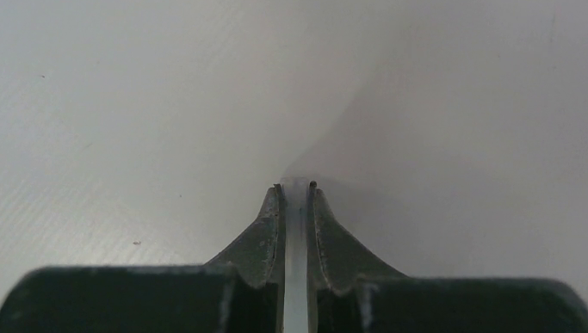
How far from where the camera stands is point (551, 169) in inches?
6.00

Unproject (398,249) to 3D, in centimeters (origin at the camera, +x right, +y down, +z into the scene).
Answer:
(4.3, 3.4, 15.1)

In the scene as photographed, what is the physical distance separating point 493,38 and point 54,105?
196 millimetres

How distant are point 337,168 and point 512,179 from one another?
7.3cm

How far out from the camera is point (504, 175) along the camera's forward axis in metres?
0.153

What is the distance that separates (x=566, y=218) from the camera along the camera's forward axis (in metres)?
0.150

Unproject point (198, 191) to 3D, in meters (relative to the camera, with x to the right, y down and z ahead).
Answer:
(-0.040, 0.010, 0.157)

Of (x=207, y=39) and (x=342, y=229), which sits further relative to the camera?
(x=207, y=39)

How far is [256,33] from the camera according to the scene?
0.536 ft

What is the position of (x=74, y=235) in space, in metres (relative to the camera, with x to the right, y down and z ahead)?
(-0.091, 0.029, 0.157)

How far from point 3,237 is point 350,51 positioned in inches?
6.58

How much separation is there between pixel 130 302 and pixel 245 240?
0.196 ft

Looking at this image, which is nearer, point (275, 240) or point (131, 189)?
point (275, 240)

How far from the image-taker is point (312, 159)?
0.156 metres

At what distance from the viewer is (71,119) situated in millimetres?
162

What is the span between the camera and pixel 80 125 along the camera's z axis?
0.162m

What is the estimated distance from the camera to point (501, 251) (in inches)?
5.90

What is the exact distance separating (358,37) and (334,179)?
64 mm

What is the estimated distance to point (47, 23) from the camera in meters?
0.167

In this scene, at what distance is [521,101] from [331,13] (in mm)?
91
